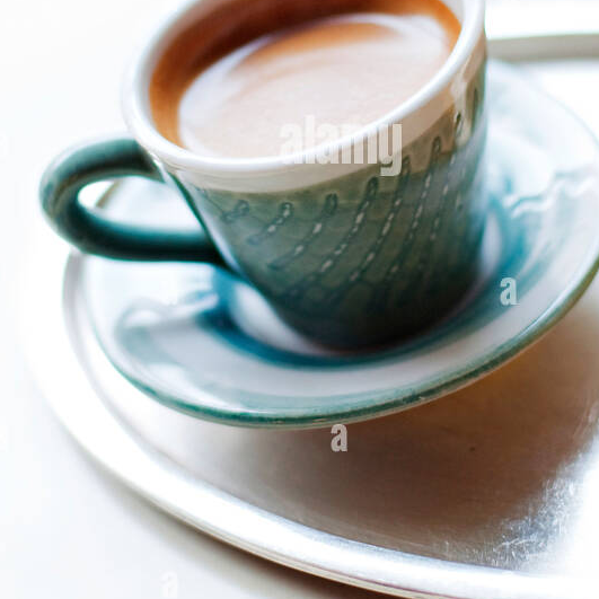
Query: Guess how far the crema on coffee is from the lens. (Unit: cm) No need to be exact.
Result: 48 centimeters
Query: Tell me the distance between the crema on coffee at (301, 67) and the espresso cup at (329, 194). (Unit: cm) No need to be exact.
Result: 6 centimeters
